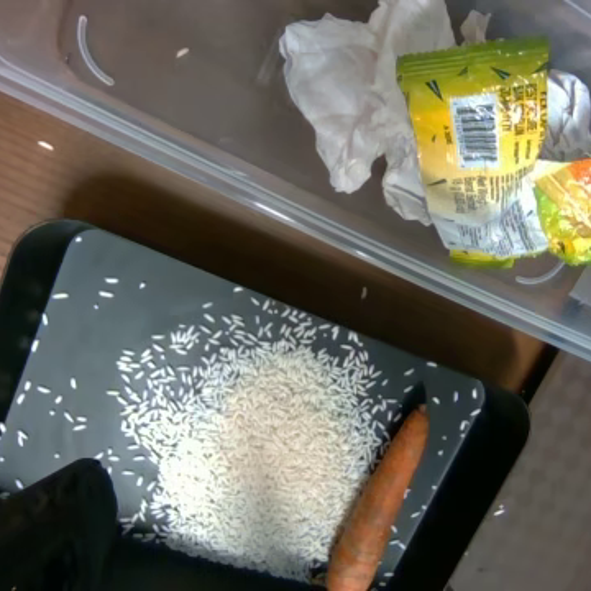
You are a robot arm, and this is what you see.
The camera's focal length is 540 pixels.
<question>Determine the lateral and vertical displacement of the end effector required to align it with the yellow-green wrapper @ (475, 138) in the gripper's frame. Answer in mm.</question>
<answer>It's 49 millimeters right and 34 millimeters up in the gripper's frame.</answer>
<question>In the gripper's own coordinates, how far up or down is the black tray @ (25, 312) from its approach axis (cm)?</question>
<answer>For the arm to point straight at the black tray @ (25, 312), its up/down shift in the gripper frame is 5.1 centimeters down.</answer>
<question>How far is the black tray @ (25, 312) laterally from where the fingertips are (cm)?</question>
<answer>For the black tray @ (25, 312): 16.3 centimeters left.</answer>
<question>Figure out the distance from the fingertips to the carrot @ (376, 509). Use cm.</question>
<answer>approx 23.4 centimeters</answer>
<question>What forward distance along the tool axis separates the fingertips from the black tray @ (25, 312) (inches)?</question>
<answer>Looks like 6.4 inches.</answer>
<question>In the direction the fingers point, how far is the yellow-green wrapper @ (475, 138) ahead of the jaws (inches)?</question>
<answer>Looks like 6.0 inches.</answer>
